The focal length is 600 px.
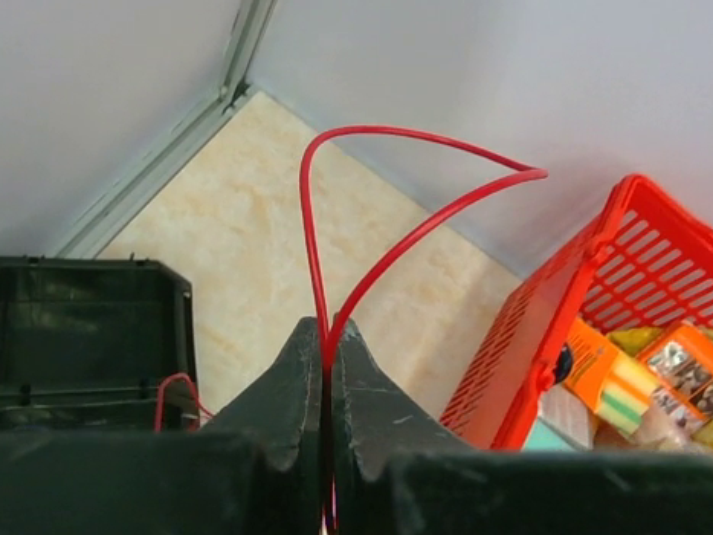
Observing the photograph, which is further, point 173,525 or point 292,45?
point 292,45

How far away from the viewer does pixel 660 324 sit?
2.366ft

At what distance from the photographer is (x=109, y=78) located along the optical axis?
0.51m

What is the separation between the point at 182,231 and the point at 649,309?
548mm

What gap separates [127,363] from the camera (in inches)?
21.86

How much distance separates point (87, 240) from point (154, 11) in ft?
0.84

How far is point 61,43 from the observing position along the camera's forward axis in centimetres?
41.1

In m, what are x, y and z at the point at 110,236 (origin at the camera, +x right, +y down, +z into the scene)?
(-0.264, -0.034, 0.626)

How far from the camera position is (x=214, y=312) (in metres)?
0.63

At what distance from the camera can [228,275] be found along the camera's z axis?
655 millimetres

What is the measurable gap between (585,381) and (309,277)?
0.32m

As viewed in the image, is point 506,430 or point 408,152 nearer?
point 506,430

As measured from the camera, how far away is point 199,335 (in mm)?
611

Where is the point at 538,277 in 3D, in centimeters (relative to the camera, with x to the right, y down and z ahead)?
(21.1, 1.1, 70.9)

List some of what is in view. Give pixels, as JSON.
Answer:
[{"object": "thin red cable", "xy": [306, 216]}]

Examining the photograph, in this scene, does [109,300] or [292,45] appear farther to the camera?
[292,45]

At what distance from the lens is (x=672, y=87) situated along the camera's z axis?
59.0 cm

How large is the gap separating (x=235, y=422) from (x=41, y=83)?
0.43 metres
